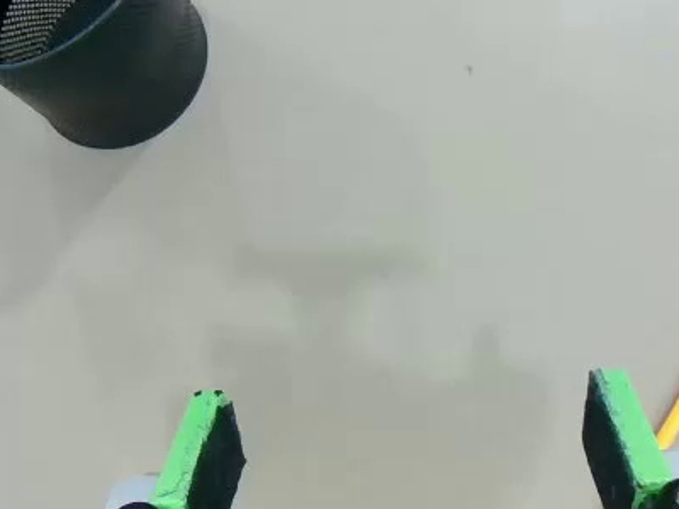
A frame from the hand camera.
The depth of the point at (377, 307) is 25.2 cm.
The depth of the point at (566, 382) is 25.4 cm.
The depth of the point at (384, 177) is 25.6 cm.
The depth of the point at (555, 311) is 25.6 cm.
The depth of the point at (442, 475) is 24.8 cm.
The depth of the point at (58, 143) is 24.9 cm.
